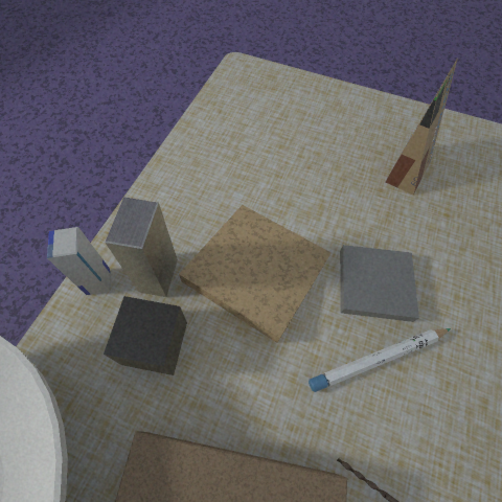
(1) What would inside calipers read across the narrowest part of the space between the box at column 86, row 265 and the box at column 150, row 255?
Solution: 0.022 meters
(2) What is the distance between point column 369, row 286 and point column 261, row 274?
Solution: 0.080 meters
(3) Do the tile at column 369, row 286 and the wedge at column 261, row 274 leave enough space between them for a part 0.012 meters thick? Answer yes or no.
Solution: No
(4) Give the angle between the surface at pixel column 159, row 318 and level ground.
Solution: 0 degrees
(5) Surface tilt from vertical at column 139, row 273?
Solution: 0 degrees
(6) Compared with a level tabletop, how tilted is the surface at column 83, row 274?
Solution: 90 degrees
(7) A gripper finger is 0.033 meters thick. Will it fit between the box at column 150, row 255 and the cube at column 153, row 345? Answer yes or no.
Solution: No
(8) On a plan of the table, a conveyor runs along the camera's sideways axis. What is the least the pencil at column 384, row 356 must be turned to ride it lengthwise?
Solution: 22 degrees
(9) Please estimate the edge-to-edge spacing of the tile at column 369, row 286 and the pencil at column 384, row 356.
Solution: 0.010 meters
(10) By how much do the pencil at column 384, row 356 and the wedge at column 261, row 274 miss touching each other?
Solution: 0.032 meters
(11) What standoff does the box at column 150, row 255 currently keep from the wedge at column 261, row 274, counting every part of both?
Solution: 0.008 meters
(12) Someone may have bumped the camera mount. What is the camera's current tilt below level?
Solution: 62 degrees
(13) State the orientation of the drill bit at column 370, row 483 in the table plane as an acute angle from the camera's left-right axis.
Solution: 34 degrees
